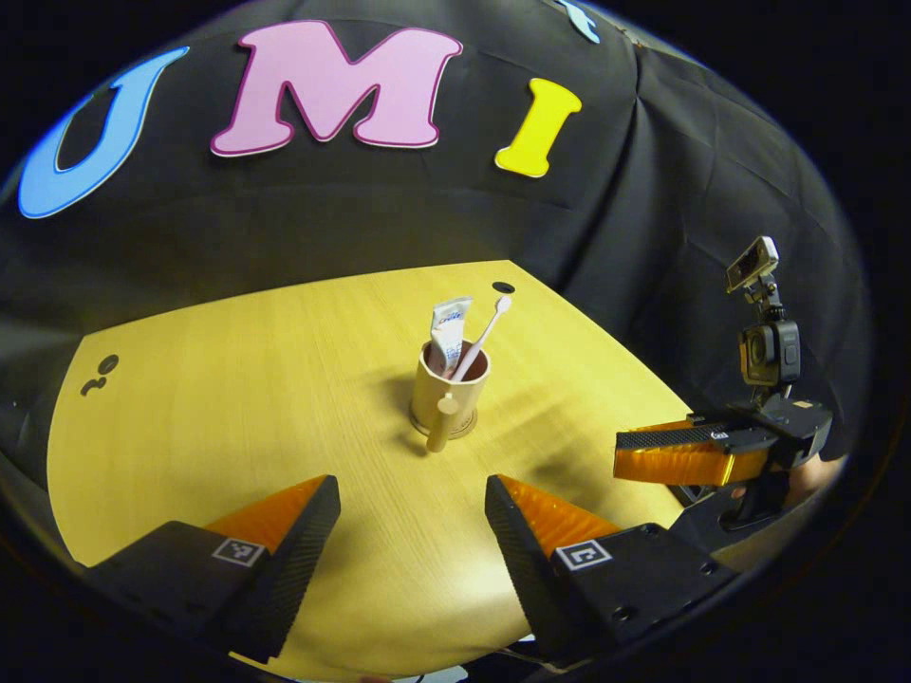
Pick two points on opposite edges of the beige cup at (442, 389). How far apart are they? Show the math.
Actual size ≈ 7.1 cm
Opposite edges: (414, 384), (478, 396)
Size in the image = sqrt((478 - 414)^2 + (396 - 384)^2) = 65 px
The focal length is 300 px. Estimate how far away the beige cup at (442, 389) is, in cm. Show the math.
Distance from the camera = focal length * actual size / size in the image = 300 * 7.1 / 65 = 32.8 cm
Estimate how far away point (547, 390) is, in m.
0.440
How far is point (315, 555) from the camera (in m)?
0.089
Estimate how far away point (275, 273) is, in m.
0.517
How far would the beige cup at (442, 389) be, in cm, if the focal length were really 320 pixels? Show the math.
Distance from the camera = focal length * actual size / size in the image = 320 * 7.1 / 65 = 35.0 cm
